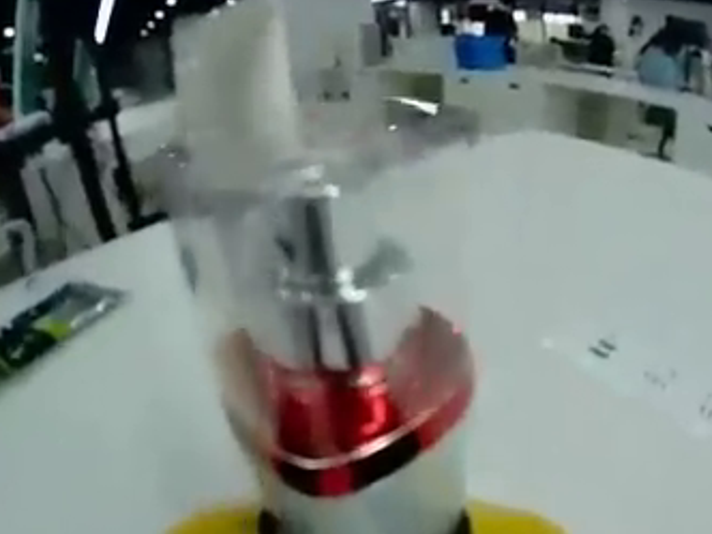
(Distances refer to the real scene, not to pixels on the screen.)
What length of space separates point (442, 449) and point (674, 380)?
22.5cm

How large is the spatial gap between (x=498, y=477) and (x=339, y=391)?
152mm

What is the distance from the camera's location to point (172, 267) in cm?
41.7

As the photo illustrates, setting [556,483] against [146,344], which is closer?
[556,483]

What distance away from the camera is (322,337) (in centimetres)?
6.3

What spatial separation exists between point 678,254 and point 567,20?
6.302 meters

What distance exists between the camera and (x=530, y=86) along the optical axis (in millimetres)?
2200

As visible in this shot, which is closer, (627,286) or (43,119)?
(627,286)

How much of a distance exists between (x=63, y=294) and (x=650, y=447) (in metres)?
0.500

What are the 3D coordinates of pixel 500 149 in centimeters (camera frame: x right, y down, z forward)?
(24.1, -20.2, 71.3)

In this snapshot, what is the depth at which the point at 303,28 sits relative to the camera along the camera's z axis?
13.219 ft

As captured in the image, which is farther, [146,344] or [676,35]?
[676,35]

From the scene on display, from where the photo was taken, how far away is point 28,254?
980 mm

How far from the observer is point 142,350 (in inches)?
11.70

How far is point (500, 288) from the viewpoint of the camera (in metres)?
0.324

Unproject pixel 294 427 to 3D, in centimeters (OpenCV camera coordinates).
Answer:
(-1.0, 2.5, 6.7)

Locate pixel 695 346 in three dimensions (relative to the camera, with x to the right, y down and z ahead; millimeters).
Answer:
(226, 48, 234)

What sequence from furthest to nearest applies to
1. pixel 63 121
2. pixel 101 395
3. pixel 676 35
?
1. pixel 676 35
2. pixel 63 121
3. pixel 101 395

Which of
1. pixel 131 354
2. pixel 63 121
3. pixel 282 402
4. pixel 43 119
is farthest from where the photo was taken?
pixel 63 121

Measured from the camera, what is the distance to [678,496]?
14.6 cm

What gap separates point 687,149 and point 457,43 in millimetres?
1641

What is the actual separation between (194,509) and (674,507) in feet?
0.732

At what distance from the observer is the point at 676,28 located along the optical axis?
3566mm
